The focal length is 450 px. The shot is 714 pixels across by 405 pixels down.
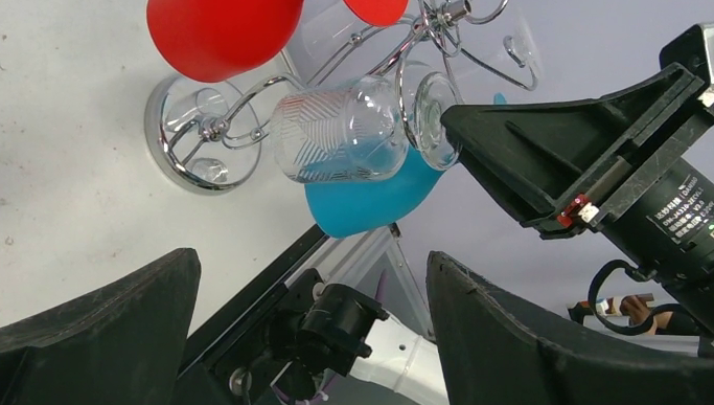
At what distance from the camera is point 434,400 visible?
0.45 meters

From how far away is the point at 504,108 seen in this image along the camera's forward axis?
0.27 metres

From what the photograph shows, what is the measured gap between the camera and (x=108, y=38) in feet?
1.51

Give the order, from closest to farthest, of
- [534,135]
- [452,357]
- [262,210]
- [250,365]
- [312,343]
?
[452,357] → [534,135] → [312,343] → [250,365] → [262,210]

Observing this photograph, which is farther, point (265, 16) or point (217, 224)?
point (217, 224)

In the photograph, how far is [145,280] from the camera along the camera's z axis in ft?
0.34

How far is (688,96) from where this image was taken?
0.768ft

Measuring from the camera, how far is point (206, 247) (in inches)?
20.06

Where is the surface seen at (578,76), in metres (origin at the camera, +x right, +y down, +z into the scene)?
(0.269, -0.153, 0.569)

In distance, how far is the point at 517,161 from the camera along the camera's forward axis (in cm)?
25.9

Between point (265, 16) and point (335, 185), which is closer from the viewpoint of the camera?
point (265, 16)

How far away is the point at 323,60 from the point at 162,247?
1.289 feet

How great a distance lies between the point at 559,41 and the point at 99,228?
557 mm

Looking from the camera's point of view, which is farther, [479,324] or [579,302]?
[579,302]

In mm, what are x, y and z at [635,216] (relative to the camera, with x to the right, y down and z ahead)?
(143, 7, 241)

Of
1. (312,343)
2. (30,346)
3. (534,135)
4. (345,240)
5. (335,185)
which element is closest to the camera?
(30,346)

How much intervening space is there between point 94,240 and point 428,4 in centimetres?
36.2

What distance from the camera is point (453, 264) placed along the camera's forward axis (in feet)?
0.41

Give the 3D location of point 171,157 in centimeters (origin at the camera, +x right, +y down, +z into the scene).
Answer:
(-20.1, -4.9, 47.8)

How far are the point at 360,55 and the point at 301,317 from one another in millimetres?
397

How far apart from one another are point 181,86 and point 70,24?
0.12m

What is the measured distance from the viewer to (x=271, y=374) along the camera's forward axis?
1.773ft

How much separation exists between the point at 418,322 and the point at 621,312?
0.31 meters
